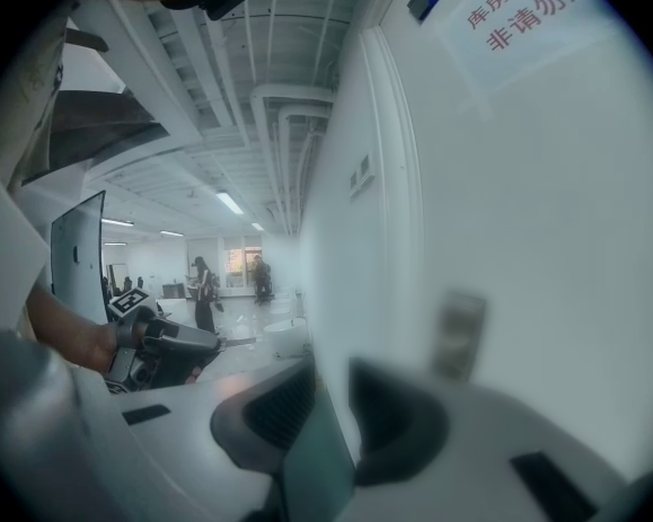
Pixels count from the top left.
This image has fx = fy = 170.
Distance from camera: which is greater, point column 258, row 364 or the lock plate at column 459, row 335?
Point column 258, row 364.
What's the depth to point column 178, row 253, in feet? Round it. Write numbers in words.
Twelve feet.
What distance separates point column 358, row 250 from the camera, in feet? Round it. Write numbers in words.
Two feet.
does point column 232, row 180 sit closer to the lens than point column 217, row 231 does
Yes.
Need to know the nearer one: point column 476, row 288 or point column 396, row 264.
Point column 476, row 288.
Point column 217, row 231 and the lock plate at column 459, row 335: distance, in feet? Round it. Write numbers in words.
Fifteen feet.
